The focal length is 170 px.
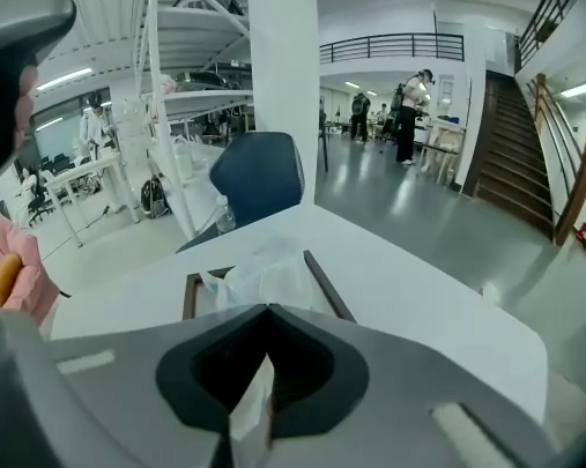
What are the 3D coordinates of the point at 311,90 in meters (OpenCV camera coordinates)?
(0.102, -0.649, 0.654)

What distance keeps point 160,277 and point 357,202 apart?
1460mm

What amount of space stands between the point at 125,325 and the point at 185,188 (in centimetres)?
72.5

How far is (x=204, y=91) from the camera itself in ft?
1.850

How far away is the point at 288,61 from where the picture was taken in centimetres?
52.7

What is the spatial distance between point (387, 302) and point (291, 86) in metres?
0.820

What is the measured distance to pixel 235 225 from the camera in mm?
592

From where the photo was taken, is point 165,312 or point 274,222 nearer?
point 165,312

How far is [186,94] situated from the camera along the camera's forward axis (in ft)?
1.688

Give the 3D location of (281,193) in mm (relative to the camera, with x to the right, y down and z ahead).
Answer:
(-40, -144, 607)

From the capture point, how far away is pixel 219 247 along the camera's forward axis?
0.305 meters

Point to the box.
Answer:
[327, 283]

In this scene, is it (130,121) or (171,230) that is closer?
(171,230)

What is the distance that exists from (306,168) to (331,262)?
69.8cm

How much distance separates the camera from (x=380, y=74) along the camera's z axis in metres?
3.835

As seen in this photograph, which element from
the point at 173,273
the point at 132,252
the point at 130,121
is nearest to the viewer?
the point at 173,273

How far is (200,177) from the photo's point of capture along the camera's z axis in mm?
789

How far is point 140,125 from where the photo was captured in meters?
3.022
